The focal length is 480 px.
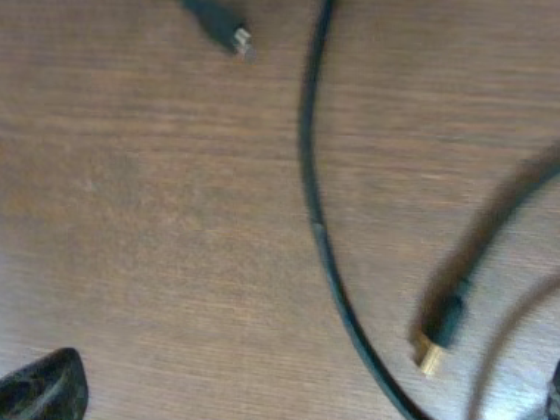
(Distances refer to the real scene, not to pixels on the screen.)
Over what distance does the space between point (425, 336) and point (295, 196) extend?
8.1 centimetres

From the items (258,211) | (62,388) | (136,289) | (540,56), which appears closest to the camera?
(62,388)

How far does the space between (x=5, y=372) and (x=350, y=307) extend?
0.182 metres

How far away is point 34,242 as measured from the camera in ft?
0.794

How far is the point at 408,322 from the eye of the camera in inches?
7.84

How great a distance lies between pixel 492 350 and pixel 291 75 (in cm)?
14.2

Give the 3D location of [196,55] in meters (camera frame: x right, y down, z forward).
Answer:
(-0.035, -0.067, 0.210)

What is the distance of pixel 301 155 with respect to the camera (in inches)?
7.96

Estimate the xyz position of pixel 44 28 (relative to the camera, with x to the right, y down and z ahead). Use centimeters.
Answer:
(-10.6, -8.3, 22.7)

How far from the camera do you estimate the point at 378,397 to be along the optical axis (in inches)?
8.12

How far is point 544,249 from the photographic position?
0.596 feet

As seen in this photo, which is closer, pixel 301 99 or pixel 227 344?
pixel 301 99

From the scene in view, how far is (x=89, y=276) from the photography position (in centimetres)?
23.6

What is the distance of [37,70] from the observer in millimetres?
231

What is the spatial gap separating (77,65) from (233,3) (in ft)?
0.257

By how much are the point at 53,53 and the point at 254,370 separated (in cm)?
17.1

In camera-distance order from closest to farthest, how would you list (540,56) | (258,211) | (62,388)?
(62,388) < (540,56) < (258,211)

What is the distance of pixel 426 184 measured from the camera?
0.626 feet

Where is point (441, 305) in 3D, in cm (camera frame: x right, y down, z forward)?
(6.8, 4.0, 19.4)

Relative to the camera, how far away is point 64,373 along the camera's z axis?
3.57 inches

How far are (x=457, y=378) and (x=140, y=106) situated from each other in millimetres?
182

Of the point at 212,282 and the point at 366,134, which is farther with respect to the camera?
the point at 212,282

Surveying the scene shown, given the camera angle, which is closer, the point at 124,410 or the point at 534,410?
the point at 534,410
